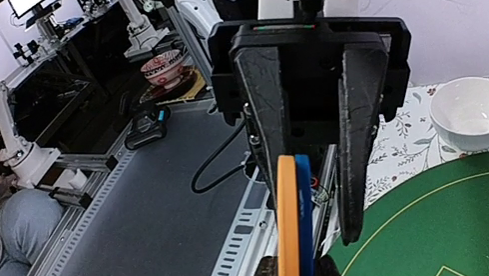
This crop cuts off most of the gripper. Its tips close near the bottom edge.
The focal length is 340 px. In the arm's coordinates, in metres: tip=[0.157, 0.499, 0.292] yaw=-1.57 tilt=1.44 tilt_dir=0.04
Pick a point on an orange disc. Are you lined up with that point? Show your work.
Orange disc: pixel (287, 184)
Where the gripper would land if it went straight down: below the image
Gap right in the image ≈ 0.008 m
Gap up in the image ≈ 0.007 m
Image right, in the arm's axes = (cos(yaw), sin(yaw)) = (cos(-1.57), sin(-1.57)) = (0.001, -1.000)
Image up, in the arm's axes = (-sin(yaw), cos(yaw)) = (1.000, 0.001)
Move = gap right × image right + gap up × image up = 0.008 × (0.001, -1.000) + 0.007 × (1.000, 0.001) = (0.007, -0.008) m
New position = tip + move = (0.157, 0.499) + (0.007, -0.008) = (0.164, 0.491) m
Distance to move = √(0.007² + (-0.008)²) = 0.011 m
Lined up (within 0.02 m)? 0.011 < 0.02, so yes
